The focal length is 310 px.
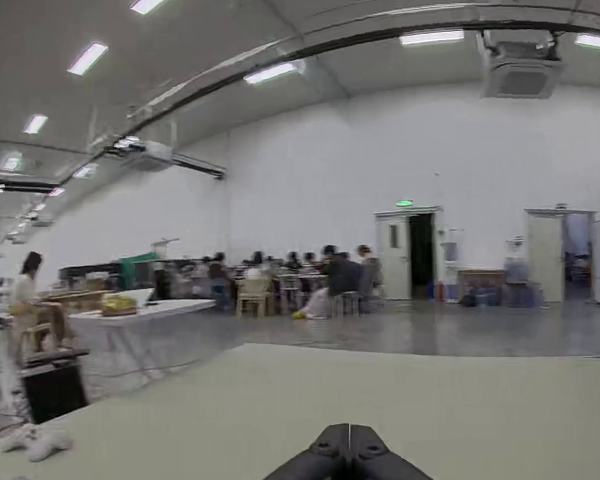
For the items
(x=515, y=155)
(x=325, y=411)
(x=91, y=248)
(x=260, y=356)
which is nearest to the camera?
(x=325, y=411)

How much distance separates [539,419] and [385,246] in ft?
22.607

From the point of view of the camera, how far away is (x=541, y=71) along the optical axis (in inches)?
111.07

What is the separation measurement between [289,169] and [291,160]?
0.865ft

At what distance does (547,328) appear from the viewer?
11.067 feet

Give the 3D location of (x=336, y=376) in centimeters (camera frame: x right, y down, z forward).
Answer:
(12.2, 48.0, 103.1)

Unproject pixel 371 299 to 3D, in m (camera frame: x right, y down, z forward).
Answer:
(1.375, 1.139, 5.848)

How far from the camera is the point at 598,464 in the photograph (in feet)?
0.948

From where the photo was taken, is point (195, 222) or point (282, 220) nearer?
point (282, 220)

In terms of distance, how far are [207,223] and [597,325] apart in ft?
32.844

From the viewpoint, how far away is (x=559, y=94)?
5.362m

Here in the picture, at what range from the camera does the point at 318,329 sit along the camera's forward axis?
4362mm

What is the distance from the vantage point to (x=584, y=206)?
16.739ft

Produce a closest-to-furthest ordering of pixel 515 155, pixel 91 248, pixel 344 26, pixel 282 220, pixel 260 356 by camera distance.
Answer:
pixel 260 356
pixel 344 26
pixel 515 155
pixel 282 220
pixel 91 248

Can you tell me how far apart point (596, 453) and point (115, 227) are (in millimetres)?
12015

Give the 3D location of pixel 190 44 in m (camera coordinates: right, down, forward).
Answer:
(-2.180, -3.804, 5.215)

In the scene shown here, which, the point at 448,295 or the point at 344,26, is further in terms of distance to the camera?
the point at 448,295

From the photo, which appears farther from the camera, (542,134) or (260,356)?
(542,134)

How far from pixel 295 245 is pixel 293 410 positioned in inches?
296.58

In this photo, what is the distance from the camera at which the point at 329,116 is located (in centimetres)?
803.9

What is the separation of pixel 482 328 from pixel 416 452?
4087mm

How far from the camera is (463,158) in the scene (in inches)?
256.00

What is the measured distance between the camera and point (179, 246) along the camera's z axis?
33.488 ft
